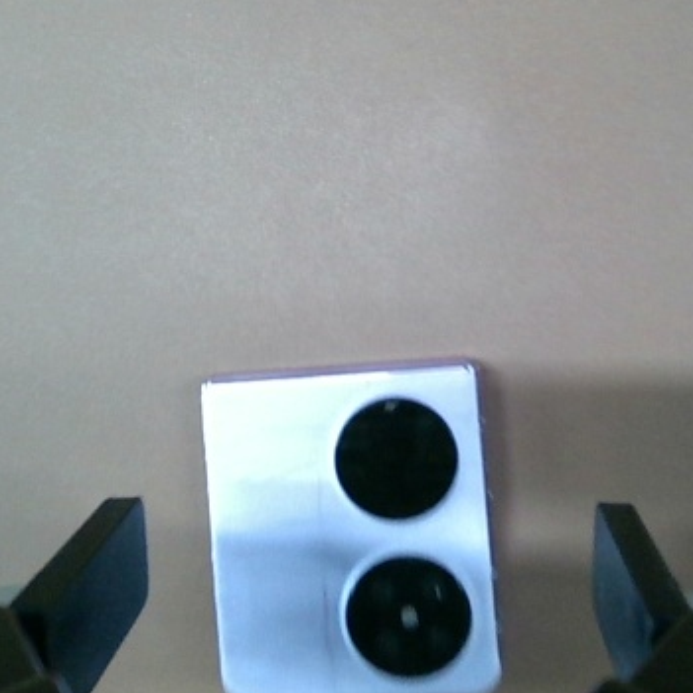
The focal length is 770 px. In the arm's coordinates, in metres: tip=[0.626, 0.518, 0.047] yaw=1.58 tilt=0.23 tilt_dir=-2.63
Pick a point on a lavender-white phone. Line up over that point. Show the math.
Lavender-white phone: pixel (352, 545)
Where the gripper would land: (399, 486)
Gap right in the image ≈ -0.013 m
Gap up in the image ≈ -0.016 m
Image right, in the arm's axes = (cos(yaw), sin(yaw)) = (cos(1.58), sin(1.58)) = (-0.009, 1.000)
Image up, in the arm's axes = (-sin(yaw), cos(yaw)) = (-1.000, -0.009)
Move = gap right · image right + gap up · image up = -0.013 · (-0.009, 1.000) + (-0.016) · (-1.000, -0.009) = (0.016, -0.013) m
New position = tip + move = (0.626, 0.518) + (0.016, -0.013) = (0.642, 0.505) m
Distance to move = √(0.016² + (-0.013)²) = 0.021 m
Lined up to begin with (within 0.02 m)? 0.021 ≥ 0.02, so no
